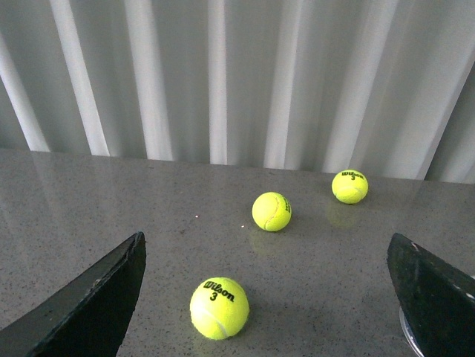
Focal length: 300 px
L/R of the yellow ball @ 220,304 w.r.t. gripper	Left
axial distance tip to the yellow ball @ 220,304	5.3in
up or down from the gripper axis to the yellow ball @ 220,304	Down
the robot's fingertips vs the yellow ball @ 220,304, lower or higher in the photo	Higher
